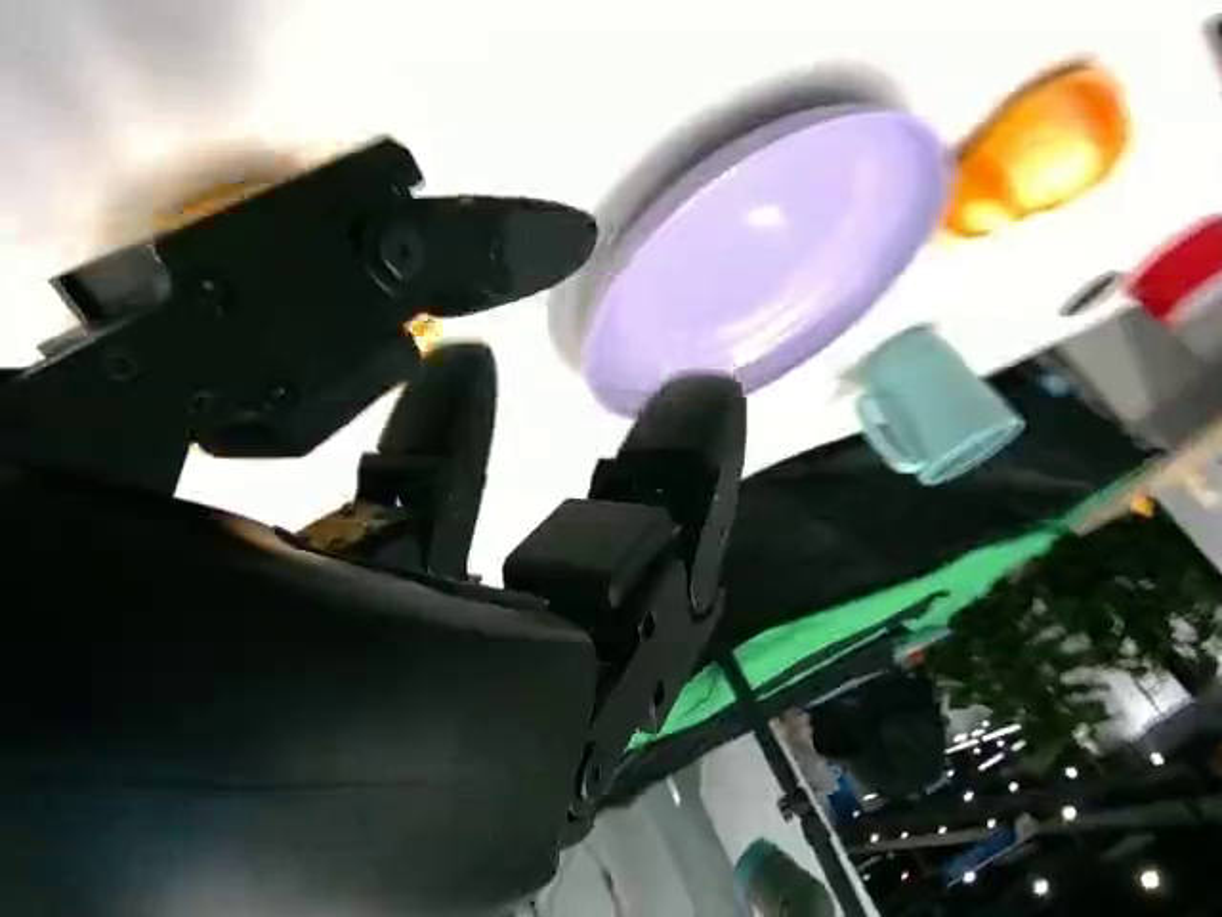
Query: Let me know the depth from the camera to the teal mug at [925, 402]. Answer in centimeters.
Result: Its depth is about 52.7 centimeters.
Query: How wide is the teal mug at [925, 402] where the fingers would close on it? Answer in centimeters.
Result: Looks like 11.8 centimeters.
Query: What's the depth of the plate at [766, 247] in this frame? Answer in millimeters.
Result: Estimated at 364 millimeters.
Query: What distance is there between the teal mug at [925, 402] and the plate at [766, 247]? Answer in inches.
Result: That's roughly 8.9 inches.
